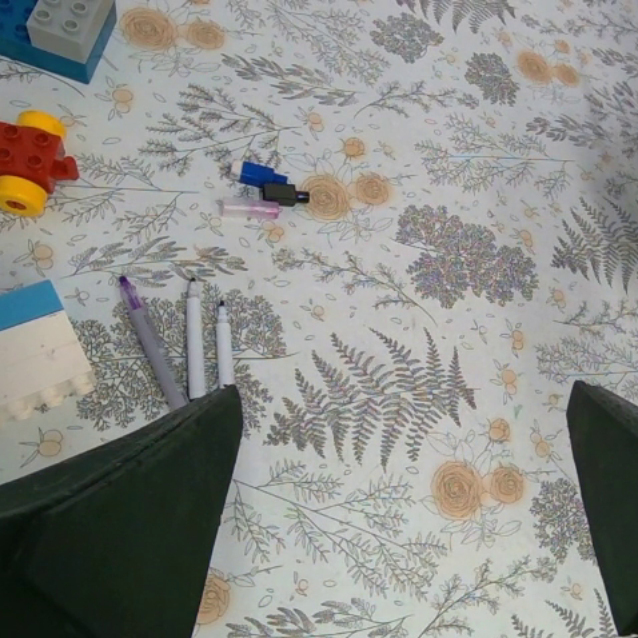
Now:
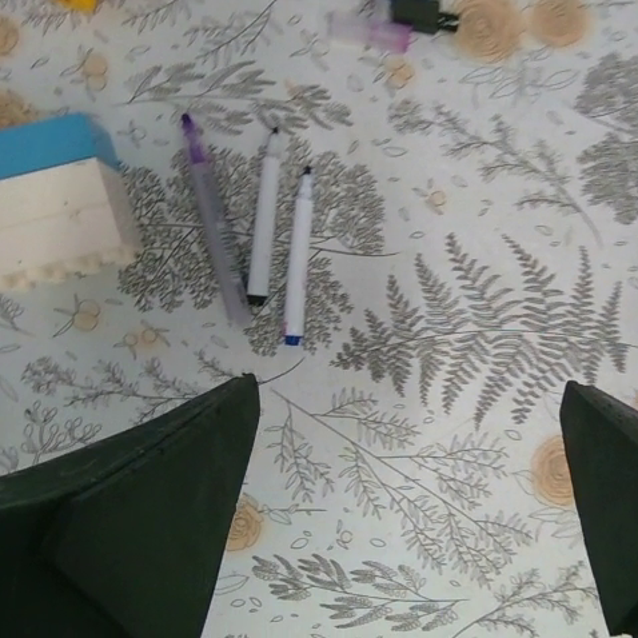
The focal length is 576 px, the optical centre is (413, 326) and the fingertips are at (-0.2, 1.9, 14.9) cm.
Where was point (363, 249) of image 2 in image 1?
[272, 353]
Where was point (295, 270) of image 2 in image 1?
[224, 376]
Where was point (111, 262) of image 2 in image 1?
[78, 389]
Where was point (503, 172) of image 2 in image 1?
[359, 287]
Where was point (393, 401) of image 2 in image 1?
[317, 462]
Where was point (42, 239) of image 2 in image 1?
[23, 376]
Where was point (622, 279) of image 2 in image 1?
[456, 344]
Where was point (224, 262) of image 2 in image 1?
[169, 377]
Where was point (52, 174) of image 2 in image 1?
[29, 326]
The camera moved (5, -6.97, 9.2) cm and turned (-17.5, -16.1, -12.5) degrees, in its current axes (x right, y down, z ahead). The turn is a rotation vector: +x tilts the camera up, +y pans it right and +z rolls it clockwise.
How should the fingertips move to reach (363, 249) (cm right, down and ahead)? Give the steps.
Match in image 1: (272, 353)
Lens distortion: small
With the camera's turn undone = (272, 353) rotated by (17.5, 16.1, 12.5) degrees = (451, 162)
Disparity in x = 451 - 363 = 88 px
Pixels from centre = 451 - 413 = 38 px
Depth = (focal length * move right - pixels from centre * move ahead) / disparity = (576 * 5 - 38 * 9.2) / 88 = (2880 - 349.6) / 88 = 2530.4 / 88 = 28.8 cm
Right of the camera = (x - centre x) * depth / focal length = (363 - 413) * 28.8 / 576 = -2.5 cm
Down from the camera = (y - centre y) * depth / focal length = (249 - 326) * 28.8 / 576 = -3.8 cm
Offset = (right, down, depth) - fingertips = (-2.5, -3.8, 28.8) - (-0.2, 1.9, 14.9) = (-2.3, -5.7, 13.9) cm
Would closing now pinch that exact spot? no
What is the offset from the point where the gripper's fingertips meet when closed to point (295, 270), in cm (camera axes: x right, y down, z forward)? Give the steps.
Match in image 1: (224, 376)
Lens distortion: small
With the camera's turn undone = (224, 376) rotated by (17.5, 16.1, 12.5) degrees = (402, 176)
Disparity in x = 402 - 295 = 107 px
Pixels from centre = 402 - 413 = -11 px
Depth = (focal length * move right - pixels from centre * move ahead) / disparity = (576 * 5 - (-11) * 9.2) / 107 = (2880 - (-101.2)) / 107 = 2981.2 / 107 = 27.9 cm
Right of the camera = (x - centre x) * depth / focal length = (295 - 413) * 27.9 / 576 = -5.7 cm
Down from the camera = (y - centre y) * depth / focal length = (270 - 326) * 27.9 / 576 = -2.7 cm
Offset = (right, down, depth) - fingertips = (-5.7, -2.7, 27.9) - (-0.2, 1.9, 14.9) = (-5.5, -4.6, 13.0) cm
Would closing now pinch that exact spot? no
